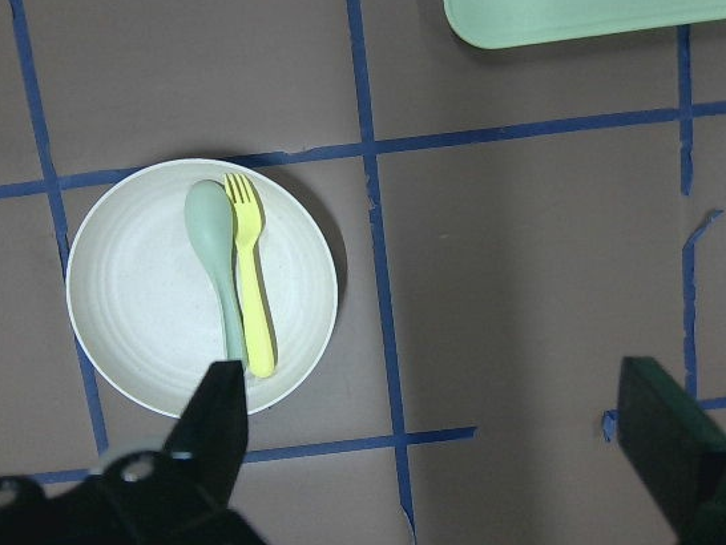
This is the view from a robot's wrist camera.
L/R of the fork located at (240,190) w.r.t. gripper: left
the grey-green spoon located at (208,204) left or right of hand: left
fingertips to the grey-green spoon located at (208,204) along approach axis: 29.3 centimeters
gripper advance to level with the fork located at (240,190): 29.6 centimeters
